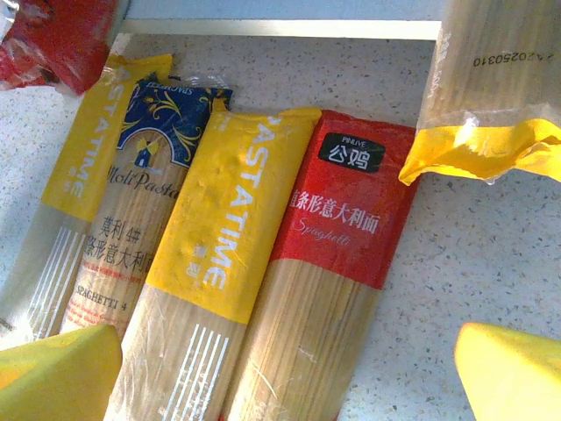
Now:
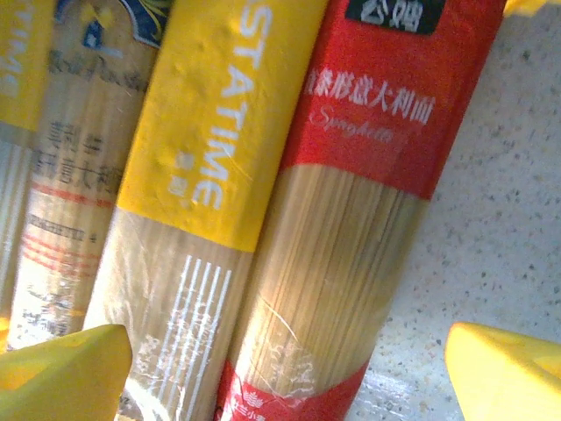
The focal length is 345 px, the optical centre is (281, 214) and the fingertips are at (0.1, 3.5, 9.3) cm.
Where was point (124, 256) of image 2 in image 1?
[147, 322]
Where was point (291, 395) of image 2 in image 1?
out of view
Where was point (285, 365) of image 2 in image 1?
[266, 418]
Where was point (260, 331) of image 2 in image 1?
[248, 390]
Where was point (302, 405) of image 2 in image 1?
out of view
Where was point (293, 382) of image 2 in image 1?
out of view
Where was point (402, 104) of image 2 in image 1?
[357, 219]
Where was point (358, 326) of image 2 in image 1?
[325, 389]
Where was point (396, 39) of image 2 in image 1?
[352, 174]
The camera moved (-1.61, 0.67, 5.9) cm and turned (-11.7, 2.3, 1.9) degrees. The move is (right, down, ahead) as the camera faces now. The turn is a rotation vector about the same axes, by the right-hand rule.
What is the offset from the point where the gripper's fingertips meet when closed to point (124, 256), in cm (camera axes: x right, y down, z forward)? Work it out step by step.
In image 1: (147, 322)
Lens distortion: small
Without the rotation = (147, 322) rotated by (11.7, -2.3, -1.9) degrees = (139, 254)
Disparity in x = 139 - 124 = 15 px
Pixels from centre = 139 - 281 = -142 px
Depth = (focal length * move right - pixels from centre * move ahead) / disparity = (345 * (-1.61) - (-142) * 5.9) / 15 = (-555.45 - (-837.8)) / 15 = 282.35 / 15 = 18.8 cm
Right of the camera = (x - centre x) * depth / focal length = (124 - 281) * 18.8 / 345 = -8.6 cm
Down from the camera = (y - centre y) * depth / focal length = (256 - 214) * 18.8 / 345 = 2.3 cm
From the fingertips = (right, down, depth) - fingertips = (-8.6, 2.3, 18.8) - (0.1, 3.5, 9.3) = (-8.7, -1.2, 9.5) cm
Between the fingers? no
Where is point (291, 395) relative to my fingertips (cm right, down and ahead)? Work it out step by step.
In image 1: out of view, so can't triangulate
Depth: about 16.2 cm
Right of the camera = (x - centre x) * depth / focal length = (291 - 281) * 16.2 / 345 = 0.5 cm
Down from the camera = (y - centre y) * depth / focal length = (395 - 214) * 16.2 / 345 = 8.5 cm
From the fingertips = (right, down, depth) - fingertips = (0.5, 8.5, 16.2) - (0.1, 3.5, 9.3) = (0.4, 5.0, 6.9) cm
Between the fingers? no
